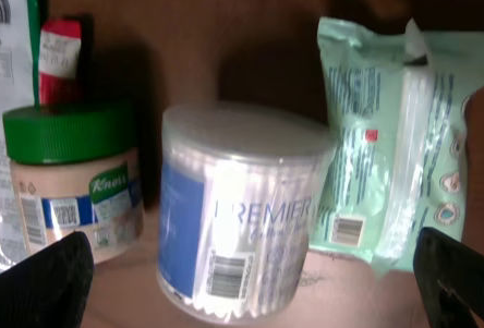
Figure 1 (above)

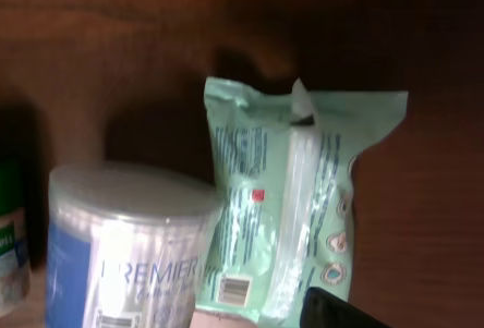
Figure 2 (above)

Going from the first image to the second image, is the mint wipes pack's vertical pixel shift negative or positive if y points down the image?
Positive.

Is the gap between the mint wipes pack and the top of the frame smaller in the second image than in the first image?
No.

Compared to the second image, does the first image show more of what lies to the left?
Yes.

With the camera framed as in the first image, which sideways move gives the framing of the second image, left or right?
Right.

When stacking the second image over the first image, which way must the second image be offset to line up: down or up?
Up.

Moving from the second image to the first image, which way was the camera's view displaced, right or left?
Left.

